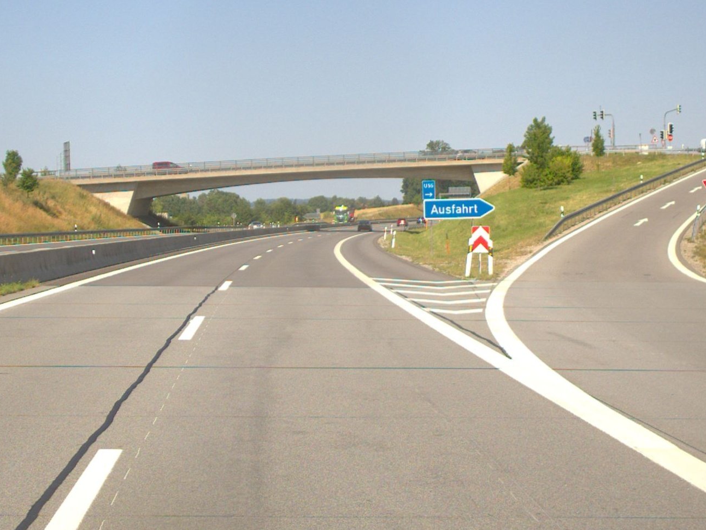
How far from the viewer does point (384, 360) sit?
20.2 meters

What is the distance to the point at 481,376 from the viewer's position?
1856cm

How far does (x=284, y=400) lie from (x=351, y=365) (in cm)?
380

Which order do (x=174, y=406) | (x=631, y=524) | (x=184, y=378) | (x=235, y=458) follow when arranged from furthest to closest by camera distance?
(x=184, y=378) → (x=174, y=406) → (x=235, y=458) → (x=631, y=524)

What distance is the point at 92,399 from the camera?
51.5ft

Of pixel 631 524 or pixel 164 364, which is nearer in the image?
pixel 631 524

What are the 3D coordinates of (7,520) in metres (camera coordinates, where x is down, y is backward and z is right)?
(1.28, -9.39, -1.74)

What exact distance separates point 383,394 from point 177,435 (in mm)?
3669

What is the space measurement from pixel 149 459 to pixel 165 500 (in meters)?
1.79

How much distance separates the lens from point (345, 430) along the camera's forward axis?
540 inches

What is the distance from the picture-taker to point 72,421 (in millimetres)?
14108

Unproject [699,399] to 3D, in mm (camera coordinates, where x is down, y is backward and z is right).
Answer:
(1149, -16233, 2977)

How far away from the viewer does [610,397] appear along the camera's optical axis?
53.6 ft

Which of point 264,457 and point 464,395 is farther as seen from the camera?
point 464,395

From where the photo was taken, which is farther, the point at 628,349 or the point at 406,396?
the point at 628,349

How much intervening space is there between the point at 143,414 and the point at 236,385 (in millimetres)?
2620

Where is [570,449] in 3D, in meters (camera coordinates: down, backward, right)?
(1.23, -12.67, 1.46)

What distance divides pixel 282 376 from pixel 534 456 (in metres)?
6.32

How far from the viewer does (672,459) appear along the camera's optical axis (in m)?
12.2

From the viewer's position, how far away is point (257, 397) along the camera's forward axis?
16.1m

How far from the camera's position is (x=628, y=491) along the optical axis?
10.7 metres

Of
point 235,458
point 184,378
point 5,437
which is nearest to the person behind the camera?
point 235,458

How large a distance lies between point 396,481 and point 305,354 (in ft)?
32.9
